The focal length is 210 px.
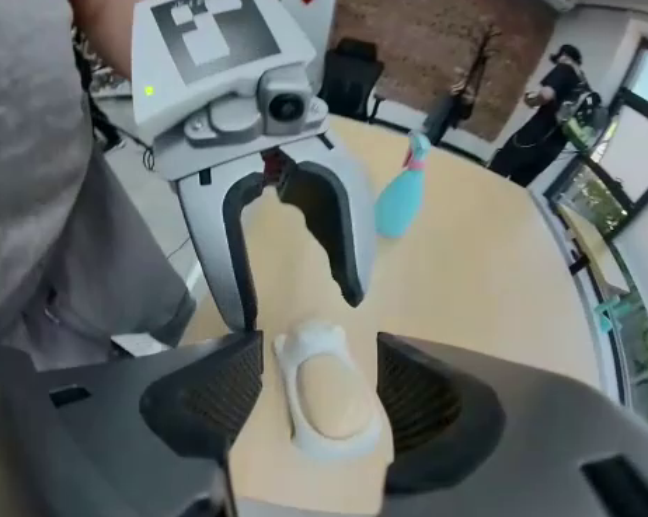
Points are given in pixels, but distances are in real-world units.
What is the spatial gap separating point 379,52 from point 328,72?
1.206 meters

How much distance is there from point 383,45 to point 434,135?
132.6 cm

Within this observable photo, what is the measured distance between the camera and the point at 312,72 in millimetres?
1784

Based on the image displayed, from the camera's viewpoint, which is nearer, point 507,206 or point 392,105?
point 507,206

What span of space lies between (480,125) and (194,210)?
3638mm

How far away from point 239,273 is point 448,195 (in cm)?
68.4

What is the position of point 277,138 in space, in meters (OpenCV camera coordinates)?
(-0.028, -0.073, 0.114)

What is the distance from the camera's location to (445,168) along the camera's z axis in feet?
2.211

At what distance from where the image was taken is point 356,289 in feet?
0.449

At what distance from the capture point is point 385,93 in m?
2.270

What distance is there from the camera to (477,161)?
2.688 m

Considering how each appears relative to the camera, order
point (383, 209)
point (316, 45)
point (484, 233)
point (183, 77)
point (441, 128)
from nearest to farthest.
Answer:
point (183, 77) < point (383, 209) < point (484, 233) < point (316, 45) < point (441, 128)

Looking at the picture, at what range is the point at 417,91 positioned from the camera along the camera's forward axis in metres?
2.154

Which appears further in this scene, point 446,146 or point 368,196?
point 446,146

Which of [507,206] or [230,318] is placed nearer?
[230,318]

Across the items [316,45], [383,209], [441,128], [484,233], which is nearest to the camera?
[383,209]

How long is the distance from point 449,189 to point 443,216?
0.145 metres

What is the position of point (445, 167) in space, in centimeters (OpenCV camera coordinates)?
(45.4, -32.6, 67.9)

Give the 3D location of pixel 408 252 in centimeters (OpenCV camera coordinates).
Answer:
(19.0, -1.0, 45.9)

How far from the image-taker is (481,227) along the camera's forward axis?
560mm

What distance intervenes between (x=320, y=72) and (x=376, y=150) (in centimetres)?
200.8

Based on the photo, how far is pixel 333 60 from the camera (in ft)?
4.375

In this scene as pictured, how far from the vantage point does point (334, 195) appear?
0.133 metres
